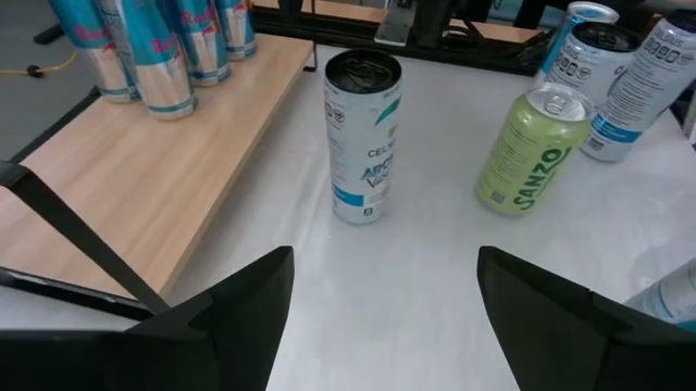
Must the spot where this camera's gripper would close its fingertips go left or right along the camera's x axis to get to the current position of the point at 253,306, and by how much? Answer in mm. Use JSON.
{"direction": "left", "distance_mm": 31}

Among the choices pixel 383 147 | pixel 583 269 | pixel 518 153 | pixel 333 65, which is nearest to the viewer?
pixel 333 65

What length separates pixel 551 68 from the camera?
0.321 meters

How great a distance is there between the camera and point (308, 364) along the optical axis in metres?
0.265

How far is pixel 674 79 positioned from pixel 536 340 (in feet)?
1.315

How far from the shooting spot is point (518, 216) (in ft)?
1.193

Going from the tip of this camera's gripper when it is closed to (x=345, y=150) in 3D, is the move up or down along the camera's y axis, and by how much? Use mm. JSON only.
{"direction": "up", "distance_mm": 56}

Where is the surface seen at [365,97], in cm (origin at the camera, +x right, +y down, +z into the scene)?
(1.0, -6.7, 23.2)

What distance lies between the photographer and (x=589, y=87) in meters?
0.299

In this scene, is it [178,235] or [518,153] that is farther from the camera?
[518,153]

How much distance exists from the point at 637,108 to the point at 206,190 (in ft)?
1.435

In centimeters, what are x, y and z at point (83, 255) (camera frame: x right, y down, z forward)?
(-20.0, 4.3, 26.0)

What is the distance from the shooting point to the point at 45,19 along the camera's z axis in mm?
2391

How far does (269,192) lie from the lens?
0.370 metres

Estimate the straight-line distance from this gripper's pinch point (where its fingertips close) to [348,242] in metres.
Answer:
0.227

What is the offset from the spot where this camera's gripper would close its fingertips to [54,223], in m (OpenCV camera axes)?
(-0.144, -0.008, 0.048)

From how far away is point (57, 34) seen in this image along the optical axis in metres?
2.270

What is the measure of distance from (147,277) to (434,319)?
0.732 feet

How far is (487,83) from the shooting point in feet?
1.721

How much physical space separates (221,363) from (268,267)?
0.029m

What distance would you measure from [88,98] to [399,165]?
2.110 metres

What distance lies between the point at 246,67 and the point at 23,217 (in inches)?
10.74

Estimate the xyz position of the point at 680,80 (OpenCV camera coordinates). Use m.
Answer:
(0.316, -0.113, 0.335)

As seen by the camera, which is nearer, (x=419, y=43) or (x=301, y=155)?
(x=301, y=155)

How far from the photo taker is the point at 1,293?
287 millimetres

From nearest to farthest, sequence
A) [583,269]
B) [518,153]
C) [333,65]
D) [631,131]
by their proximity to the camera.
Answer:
[333,65] → [518,153] → [583,269] → [631,131]

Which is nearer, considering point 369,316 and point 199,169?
point 369,316
